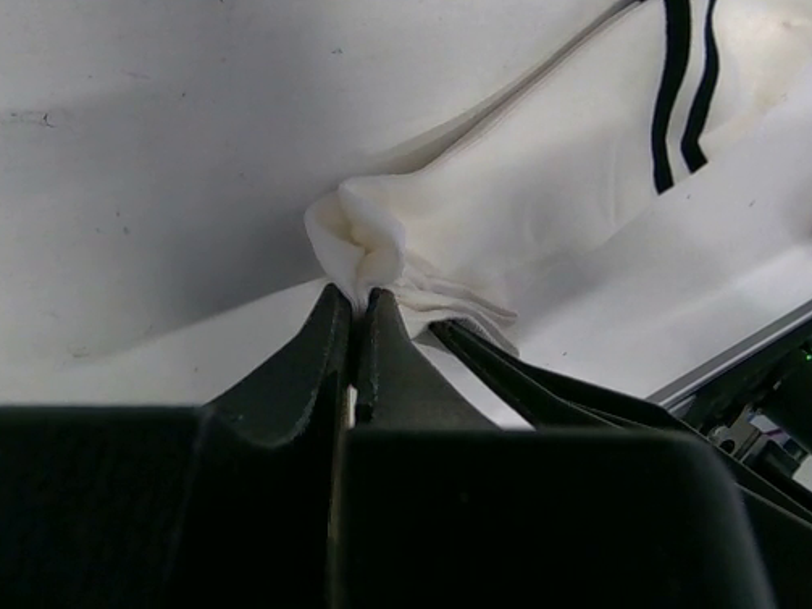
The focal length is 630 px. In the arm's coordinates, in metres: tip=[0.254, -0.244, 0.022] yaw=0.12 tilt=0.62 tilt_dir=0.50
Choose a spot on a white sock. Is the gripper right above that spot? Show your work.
White sock: at (685, 71)
Spot straight below the gripper: (334, 264)
Error right in the picture ~ 0.114 m
Error up in the picture ~ 0.028 m
Picture right, in the arm's axes = (cos(yaw), sin(yaw)) = (cos(0.12), sin(0.12)) = (0.993, 0.120)
Picture up, in the arm's axes = (-sin(yaw), cos(yaw)) = (-0.120, 0.993)
Move = error right * picture right + error up * picture up = 0.114 * (0.993, 0.120) + 0.028 * (-0.120, 0.993) = (0.110, 0.041) m
Target = tip + move = (0.254, -0.244) + (0.110, 0.041) = (0.364, -0.203) m
Distance to move = sqrt(0.110**2 + 0.041**2) = 0.117 m
Lined up (within 0.02 m)? 0.117 >= 0.02, so no
